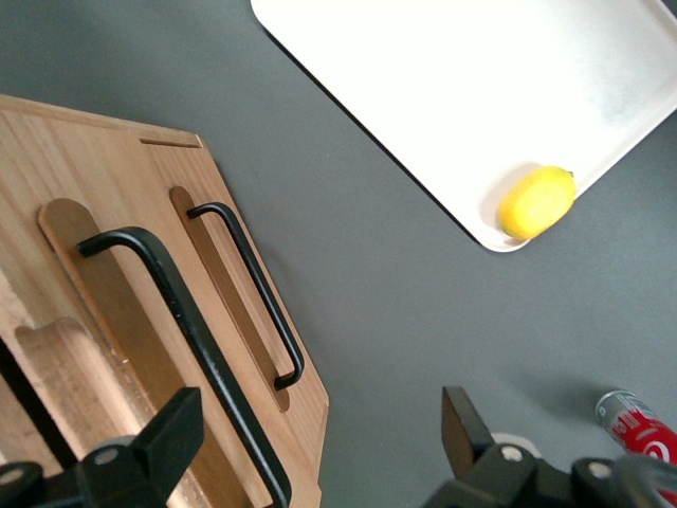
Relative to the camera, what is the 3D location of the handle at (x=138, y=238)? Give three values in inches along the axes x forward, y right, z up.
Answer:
(6.9, -3.5, 0.3)
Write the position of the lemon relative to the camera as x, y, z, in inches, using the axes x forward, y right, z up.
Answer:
(15.2, 7.4, 2.0)
